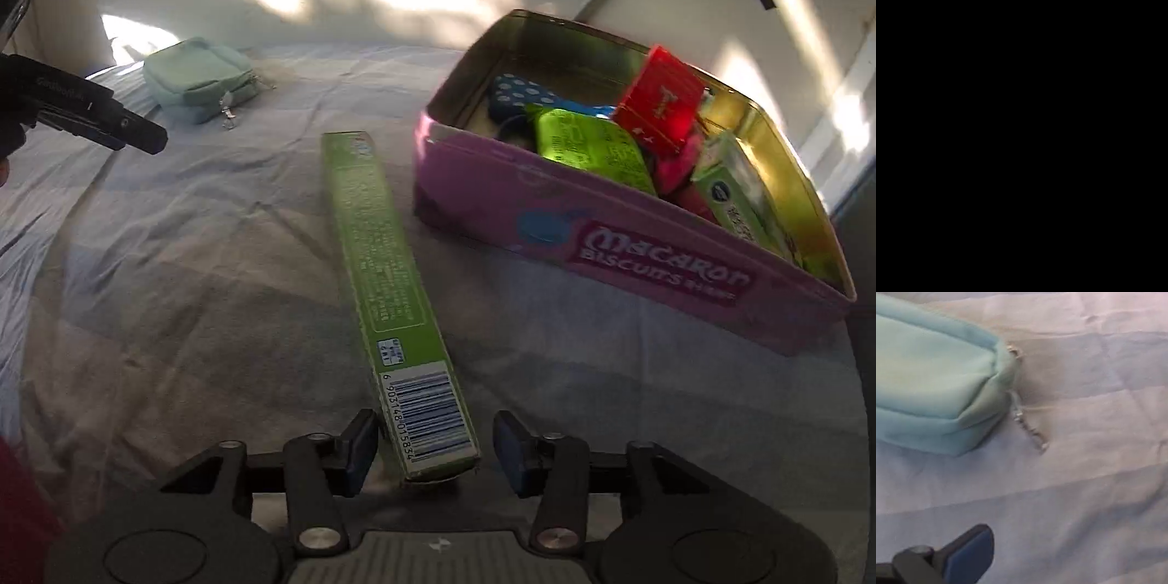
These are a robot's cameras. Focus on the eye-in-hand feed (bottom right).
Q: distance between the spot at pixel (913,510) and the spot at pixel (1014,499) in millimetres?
58 millimeters
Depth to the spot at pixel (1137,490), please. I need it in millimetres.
222 millimeters
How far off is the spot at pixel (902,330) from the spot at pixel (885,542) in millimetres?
145 millimeters
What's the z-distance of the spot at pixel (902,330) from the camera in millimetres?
256 millimeters
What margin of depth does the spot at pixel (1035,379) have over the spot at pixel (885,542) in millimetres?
66 millimeters
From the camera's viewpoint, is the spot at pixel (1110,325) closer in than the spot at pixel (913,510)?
nope
